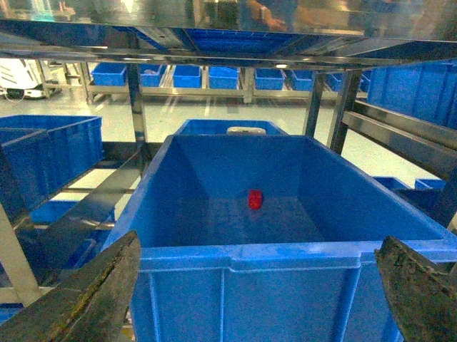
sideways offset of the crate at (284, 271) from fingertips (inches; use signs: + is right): 1.5
